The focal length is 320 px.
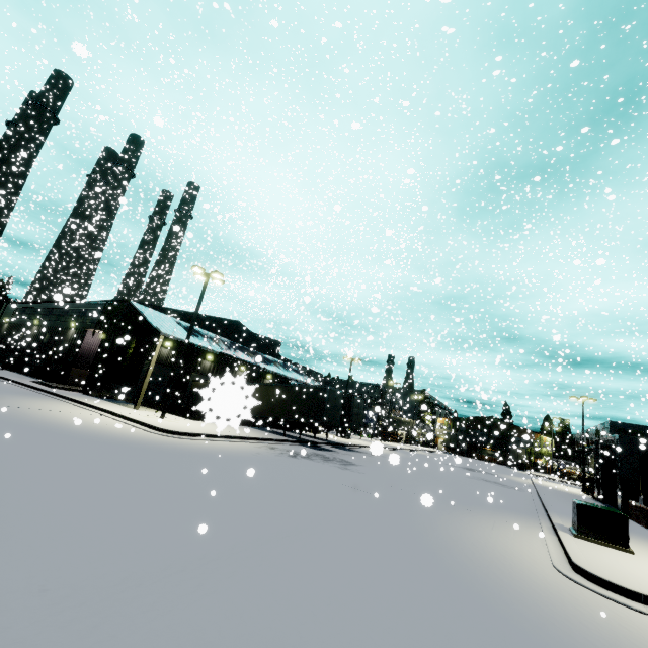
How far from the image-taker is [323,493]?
10.7 m

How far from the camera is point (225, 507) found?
740 cm

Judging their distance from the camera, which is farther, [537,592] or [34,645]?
[537,592]

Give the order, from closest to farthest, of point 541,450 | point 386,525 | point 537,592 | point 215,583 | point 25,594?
point 25,594
point 215,583
point 537,592
point 386,525
point 541,450

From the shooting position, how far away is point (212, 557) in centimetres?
505

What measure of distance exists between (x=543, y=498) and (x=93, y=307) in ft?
125

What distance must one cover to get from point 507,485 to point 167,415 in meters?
27.3

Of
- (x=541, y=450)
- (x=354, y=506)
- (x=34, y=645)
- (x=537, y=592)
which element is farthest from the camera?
(x=541, y=450)

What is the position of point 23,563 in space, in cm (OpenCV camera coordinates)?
(-365, 291, 394)

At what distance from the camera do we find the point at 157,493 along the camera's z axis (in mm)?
7391

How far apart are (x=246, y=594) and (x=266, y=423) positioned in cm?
3940

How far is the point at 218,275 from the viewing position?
21906mm

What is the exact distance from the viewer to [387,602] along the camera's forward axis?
189 inches

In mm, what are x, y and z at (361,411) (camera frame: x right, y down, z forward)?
(3510, 8097, 29953)

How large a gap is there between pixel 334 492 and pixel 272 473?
251 centimetres

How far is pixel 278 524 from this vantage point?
23.1 ft

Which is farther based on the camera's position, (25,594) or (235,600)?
(235,600)

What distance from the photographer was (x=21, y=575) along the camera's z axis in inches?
146

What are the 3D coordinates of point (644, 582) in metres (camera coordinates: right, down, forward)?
(7.44, 6.01, 7.52)

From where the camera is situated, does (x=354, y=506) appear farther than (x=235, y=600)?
Yes

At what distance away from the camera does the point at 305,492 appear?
33.9ft

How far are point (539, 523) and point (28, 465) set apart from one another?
57.2ft

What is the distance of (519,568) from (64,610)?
879 cm
